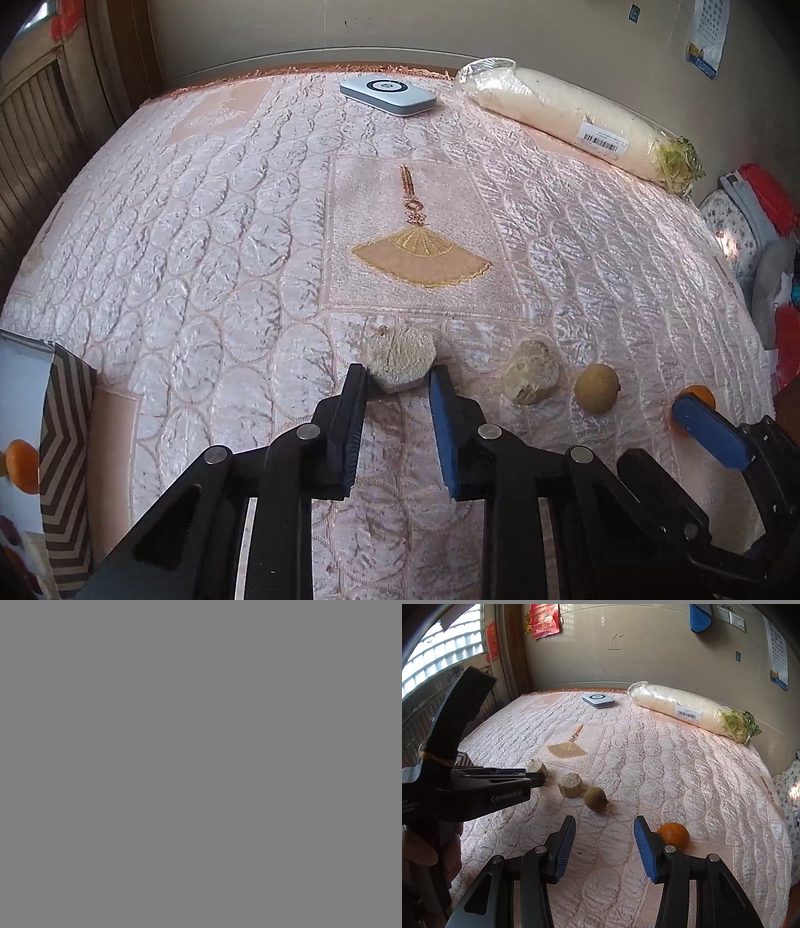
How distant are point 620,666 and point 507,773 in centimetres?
64.2

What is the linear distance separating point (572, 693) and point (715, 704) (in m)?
0.431

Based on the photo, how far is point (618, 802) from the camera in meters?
0.171

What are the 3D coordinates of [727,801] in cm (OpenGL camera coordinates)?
(17.0, -2.7, -15.6)

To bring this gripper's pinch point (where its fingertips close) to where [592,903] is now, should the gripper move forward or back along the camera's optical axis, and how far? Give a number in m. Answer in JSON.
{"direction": "back", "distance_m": 0.028}

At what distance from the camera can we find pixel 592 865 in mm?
125

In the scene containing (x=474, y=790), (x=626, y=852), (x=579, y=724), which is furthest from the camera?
(x=579, y=724)

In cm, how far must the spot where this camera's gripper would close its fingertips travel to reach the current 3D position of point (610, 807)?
4.0

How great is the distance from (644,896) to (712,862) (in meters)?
0.074

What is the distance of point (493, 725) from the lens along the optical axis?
1.188 feet

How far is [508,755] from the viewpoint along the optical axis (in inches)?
9.56

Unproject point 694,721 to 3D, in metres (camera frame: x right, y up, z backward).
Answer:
(0.198, 0.129, -0.269)

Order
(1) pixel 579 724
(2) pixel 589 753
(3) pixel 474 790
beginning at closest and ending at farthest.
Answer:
1. (3) pixel 474 790
2. (2) pixel 589 753
3. (1) pixel 579 724

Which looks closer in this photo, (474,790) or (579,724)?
(474,790)

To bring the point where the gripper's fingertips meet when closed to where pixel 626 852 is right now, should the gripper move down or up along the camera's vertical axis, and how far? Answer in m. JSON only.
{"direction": "down", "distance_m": 0.031}

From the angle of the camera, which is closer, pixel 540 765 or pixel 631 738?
pixel 540 765

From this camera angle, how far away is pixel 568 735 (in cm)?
27.2

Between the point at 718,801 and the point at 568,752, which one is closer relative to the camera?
the point at 718,801

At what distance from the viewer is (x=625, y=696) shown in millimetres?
401

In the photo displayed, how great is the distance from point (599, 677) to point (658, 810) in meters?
0.671

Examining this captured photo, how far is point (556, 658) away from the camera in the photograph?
1.781 feet

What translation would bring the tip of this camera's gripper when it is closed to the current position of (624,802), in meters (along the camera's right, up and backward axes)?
(0.024, 0.013, -0.042)

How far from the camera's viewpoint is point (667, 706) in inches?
11.21

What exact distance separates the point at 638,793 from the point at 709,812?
0.307ft

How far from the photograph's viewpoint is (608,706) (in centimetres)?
35.5

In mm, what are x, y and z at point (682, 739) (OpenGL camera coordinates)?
(149, 77, -249)

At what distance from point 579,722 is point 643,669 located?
0.472 meters
